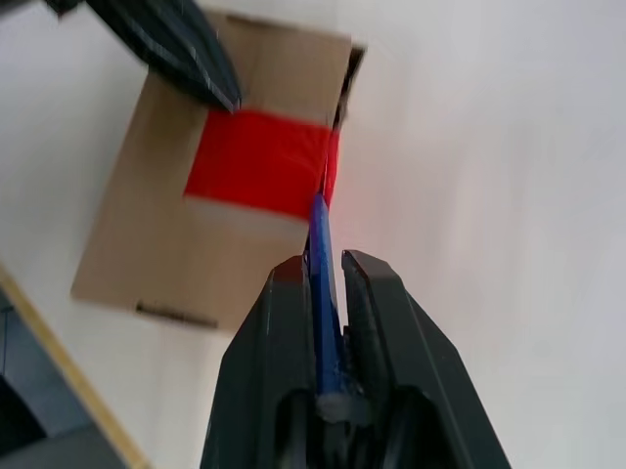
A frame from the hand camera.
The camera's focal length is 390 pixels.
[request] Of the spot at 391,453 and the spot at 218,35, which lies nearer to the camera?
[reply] the spot at 391,453
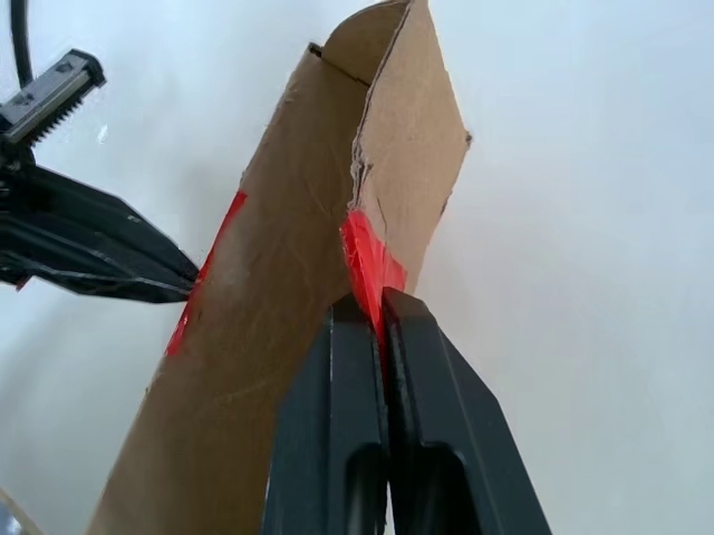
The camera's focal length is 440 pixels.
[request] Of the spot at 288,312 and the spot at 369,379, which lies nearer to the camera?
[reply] the spot at 369,379
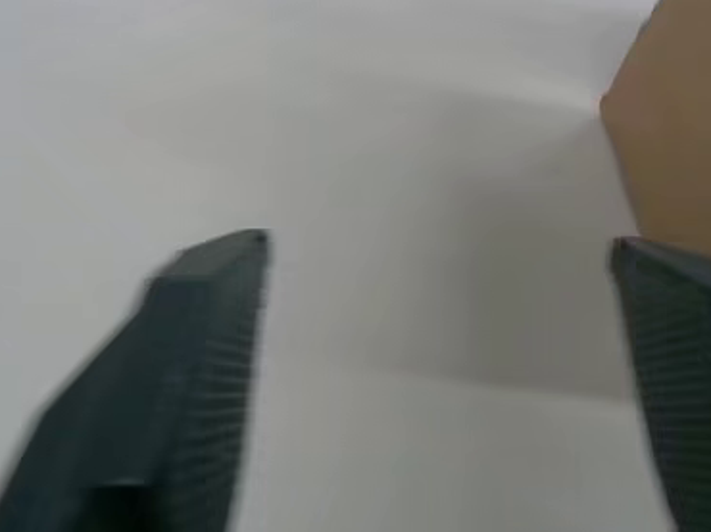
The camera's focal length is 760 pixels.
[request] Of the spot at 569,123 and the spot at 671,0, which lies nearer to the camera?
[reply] the spot at 671,0
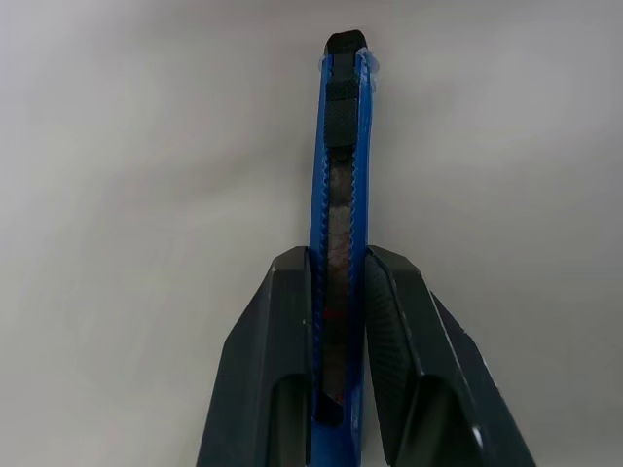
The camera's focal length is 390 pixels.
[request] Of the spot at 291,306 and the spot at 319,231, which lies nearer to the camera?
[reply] the spot at 291,306
